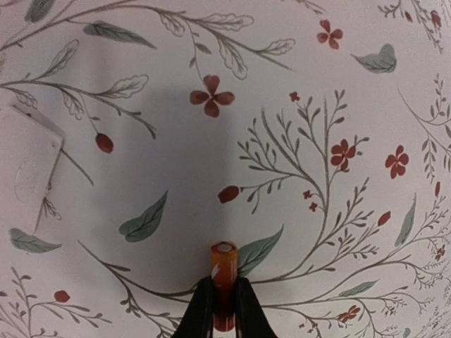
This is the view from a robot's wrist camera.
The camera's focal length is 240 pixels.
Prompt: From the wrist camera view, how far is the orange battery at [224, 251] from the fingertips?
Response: 2.1 centimeters

